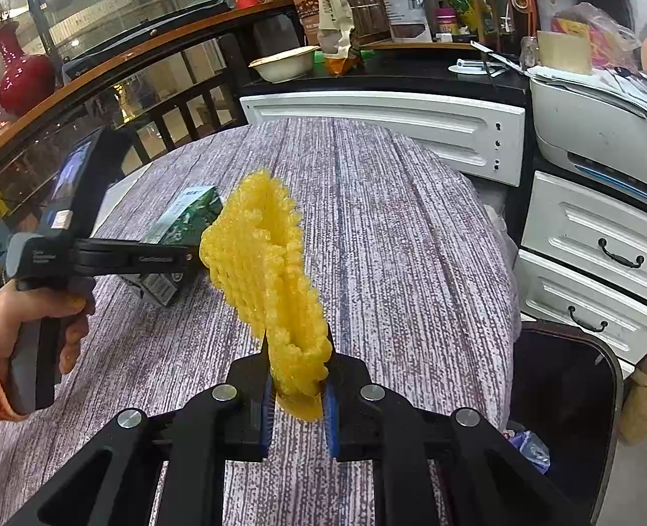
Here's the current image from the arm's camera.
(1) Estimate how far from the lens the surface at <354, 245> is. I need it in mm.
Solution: 254 millimeters
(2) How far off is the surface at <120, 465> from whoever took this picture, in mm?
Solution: 45 millimeters
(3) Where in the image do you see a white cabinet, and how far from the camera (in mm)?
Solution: <389, 118>, 561 millimeters
